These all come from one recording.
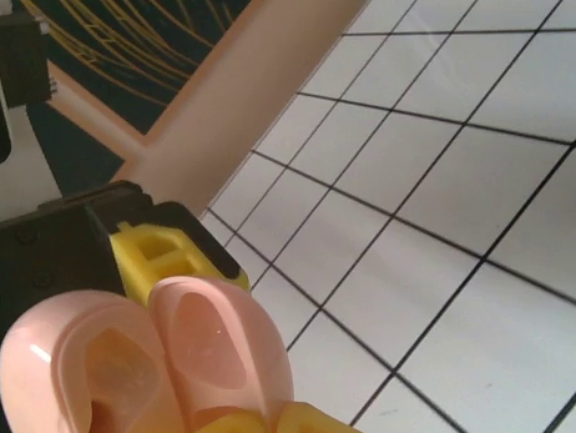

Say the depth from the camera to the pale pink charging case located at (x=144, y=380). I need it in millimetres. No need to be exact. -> 87
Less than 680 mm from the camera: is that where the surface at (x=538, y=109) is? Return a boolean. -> True
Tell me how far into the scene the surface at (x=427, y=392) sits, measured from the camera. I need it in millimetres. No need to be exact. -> 316
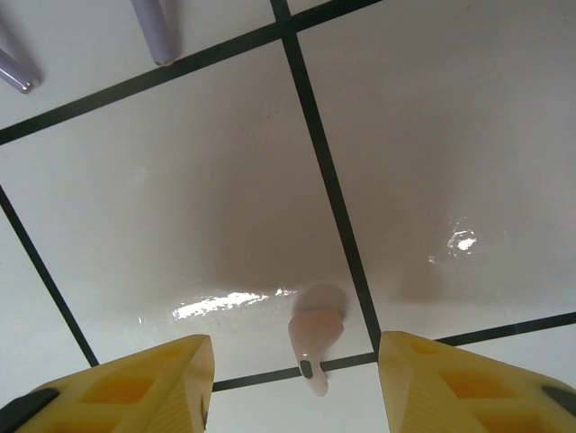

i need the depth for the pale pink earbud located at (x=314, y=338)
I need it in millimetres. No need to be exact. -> 110
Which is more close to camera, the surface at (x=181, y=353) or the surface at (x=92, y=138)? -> surface at (x=181, y=353)
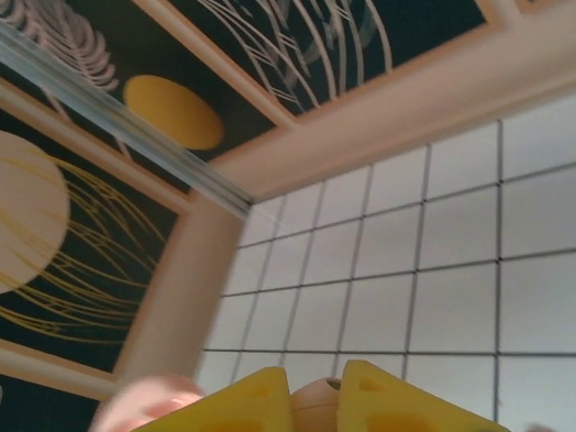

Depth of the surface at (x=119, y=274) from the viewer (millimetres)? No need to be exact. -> 752
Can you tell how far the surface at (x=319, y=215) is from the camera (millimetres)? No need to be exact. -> 713
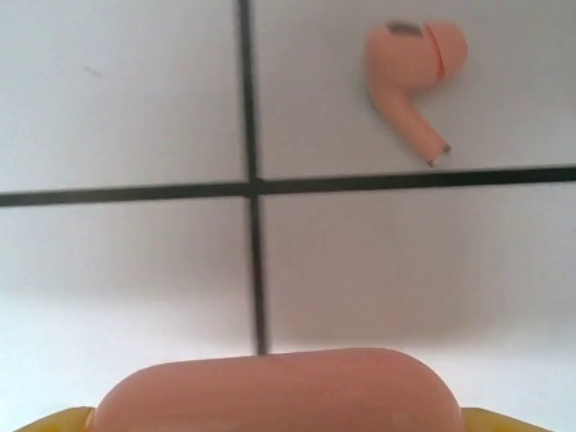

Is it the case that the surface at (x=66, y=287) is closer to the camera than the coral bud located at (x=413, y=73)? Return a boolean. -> False
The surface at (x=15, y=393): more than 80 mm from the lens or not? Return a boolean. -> True
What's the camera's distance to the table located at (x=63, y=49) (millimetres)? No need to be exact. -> 139
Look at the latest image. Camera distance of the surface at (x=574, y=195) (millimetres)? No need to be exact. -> 124
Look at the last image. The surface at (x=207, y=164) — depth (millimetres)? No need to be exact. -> 136
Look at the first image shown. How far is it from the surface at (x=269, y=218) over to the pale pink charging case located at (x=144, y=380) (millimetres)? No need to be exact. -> 473
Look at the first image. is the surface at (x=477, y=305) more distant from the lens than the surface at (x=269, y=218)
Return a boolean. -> False
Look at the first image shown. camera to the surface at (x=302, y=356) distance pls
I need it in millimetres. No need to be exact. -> 405
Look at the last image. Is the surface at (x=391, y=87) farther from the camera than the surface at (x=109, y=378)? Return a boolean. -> False
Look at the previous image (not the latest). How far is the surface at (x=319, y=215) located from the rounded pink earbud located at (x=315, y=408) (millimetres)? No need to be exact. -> 625
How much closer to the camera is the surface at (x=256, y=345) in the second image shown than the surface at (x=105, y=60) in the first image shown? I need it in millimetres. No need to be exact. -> 516
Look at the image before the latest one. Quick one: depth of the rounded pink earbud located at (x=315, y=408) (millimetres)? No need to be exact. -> 92
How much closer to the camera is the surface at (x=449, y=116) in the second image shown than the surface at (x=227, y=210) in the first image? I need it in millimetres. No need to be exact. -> 548
